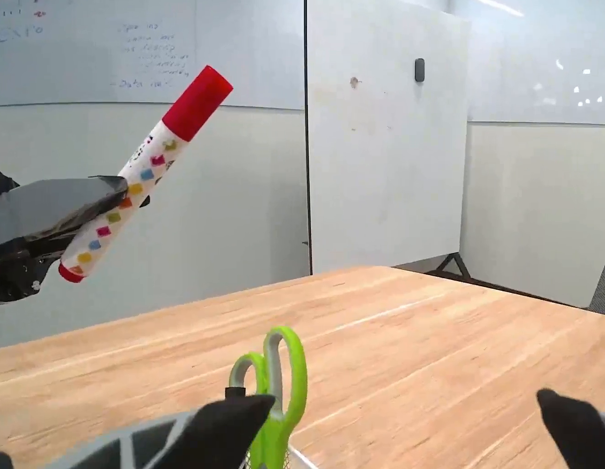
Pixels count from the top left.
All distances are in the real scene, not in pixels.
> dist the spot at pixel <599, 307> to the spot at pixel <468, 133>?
about 88.0 inches
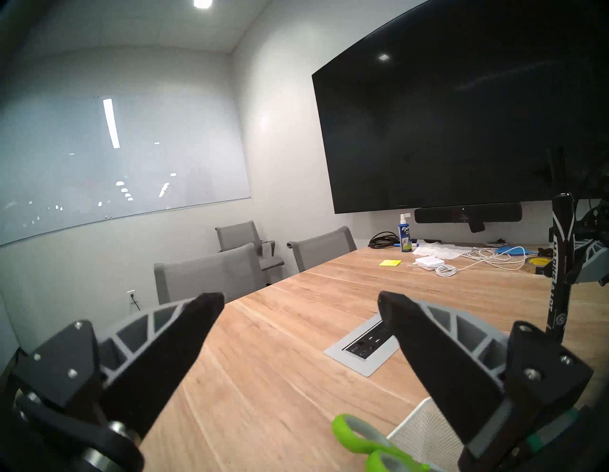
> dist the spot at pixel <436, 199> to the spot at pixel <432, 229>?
about 9.5 inches
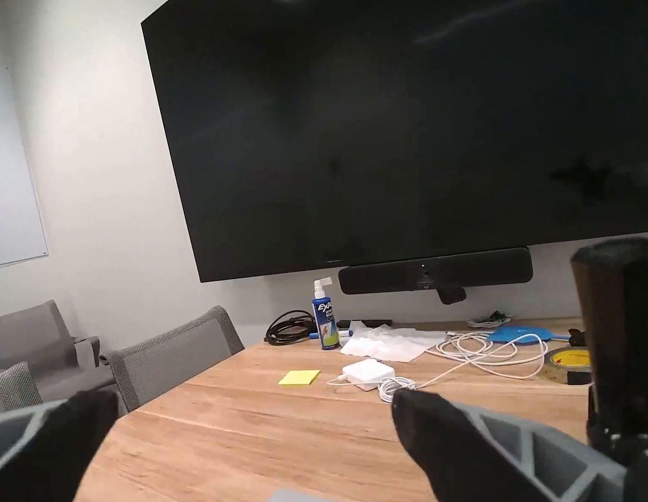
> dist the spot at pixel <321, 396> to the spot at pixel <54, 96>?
about 82.5 inches
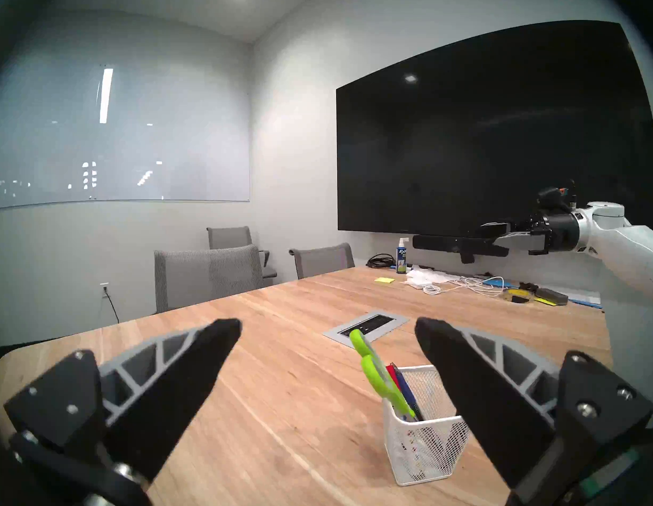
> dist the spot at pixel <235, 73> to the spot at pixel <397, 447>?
about 129.7 inches
